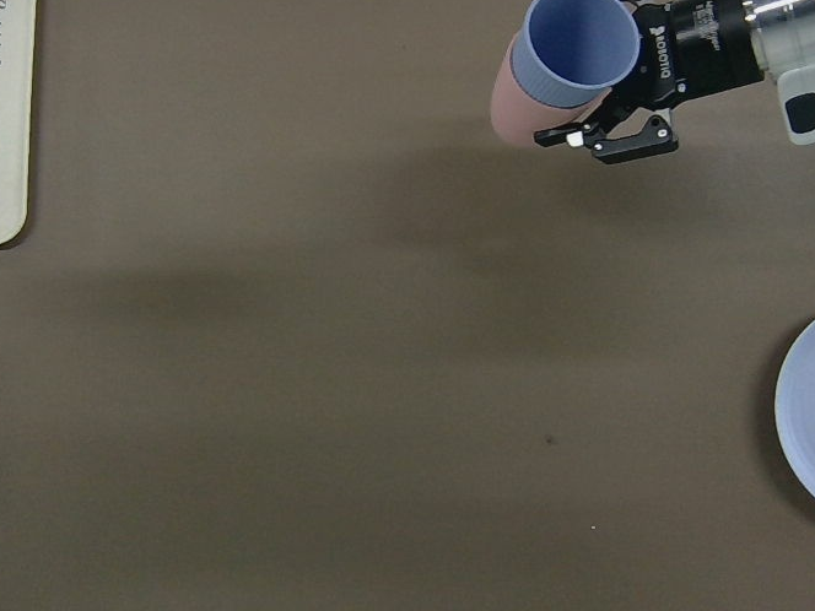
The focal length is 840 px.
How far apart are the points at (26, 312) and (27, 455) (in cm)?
14.0
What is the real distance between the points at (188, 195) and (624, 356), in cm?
47.3
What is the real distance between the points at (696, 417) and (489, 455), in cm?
21.0
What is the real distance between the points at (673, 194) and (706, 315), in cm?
12.8
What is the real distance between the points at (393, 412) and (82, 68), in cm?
48.1
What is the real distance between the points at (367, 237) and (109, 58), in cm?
33.1
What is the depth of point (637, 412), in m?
0.84
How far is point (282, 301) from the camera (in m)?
0.85
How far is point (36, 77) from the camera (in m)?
0.87
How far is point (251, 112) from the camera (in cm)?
87.6
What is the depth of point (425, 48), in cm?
88.0
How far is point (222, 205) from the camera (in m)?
0.86
